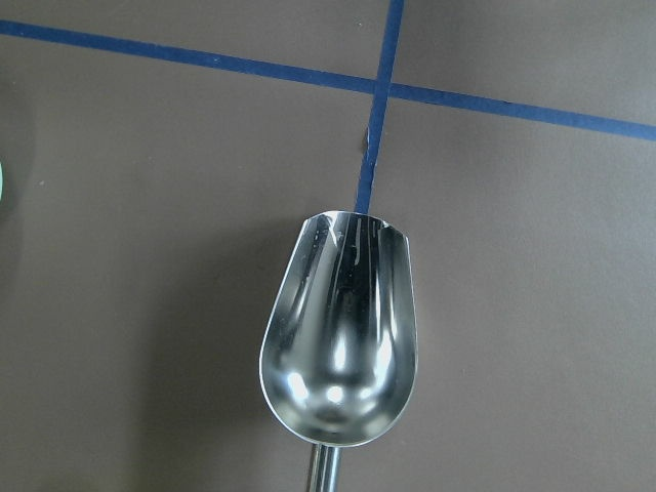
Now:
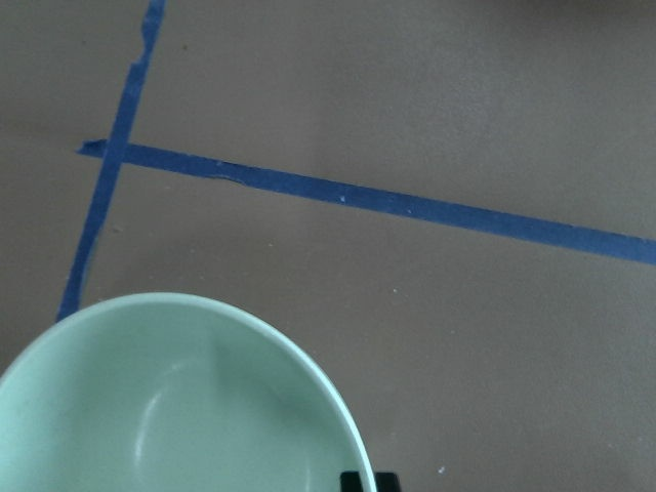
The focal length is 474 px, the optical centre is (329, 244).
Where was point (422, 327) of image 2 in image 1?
[29, 102]
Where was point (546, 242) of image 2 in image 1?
[100, 48]
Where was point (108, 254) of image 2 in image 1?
out of view
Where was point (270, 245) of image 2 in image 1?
out of view
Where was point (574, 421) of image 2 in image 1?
[114, 150]
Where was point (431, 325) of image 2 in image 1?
[34, 101]
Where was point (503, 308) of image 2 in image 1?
[75, 88]
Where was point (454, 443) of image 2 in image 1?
[48, 167]
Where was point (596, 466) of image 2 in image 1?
[125, 173]
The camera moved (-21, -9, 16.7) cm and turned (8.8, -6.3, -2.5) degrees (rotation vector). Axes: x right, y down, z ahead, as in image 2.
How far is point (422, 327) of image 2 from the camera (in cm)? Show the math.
Match in image 1: (29, 102)
Lens distortion: small
Without the rotation = (29, 102) rotated by (-8.8, 6.3, 2.5) degrees = (110, 174)
Disparity in x = 110 − 422 = -312 px
Pixels from centre = 110 − 329 = -219 px
Depth = (focal length × move right − pixels from centre × move ahead) ÷ disparity = (474 × (-21) − (-219) × 16.7) ÷ (-312) = (-9954 − (-3657.3)) ÷ (-312) = -6296.7 ÷ (-312) = 20.2 cm
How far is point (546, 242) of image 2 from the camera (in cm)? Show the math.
Match in image 1: (100, 48)
Lens distortion: small
Without the rotation = (100, 48) rotated by (-8.8, 6.3, 2.5) degrees = (177, 127)
Disparity in x = 177 − 546 = -369 px
Pixels from centre = 177 − 329 = -152 px
Depth = (focal length × move right − pixels from centre × move ahead) ÷ disparity = (474 × (-21) − (-152) × 16.7) ÷ (-369) = (-9954 − (-2538.4)) ÷ (-369) = -7415.6 ÷ (-369) = 20.1 cm
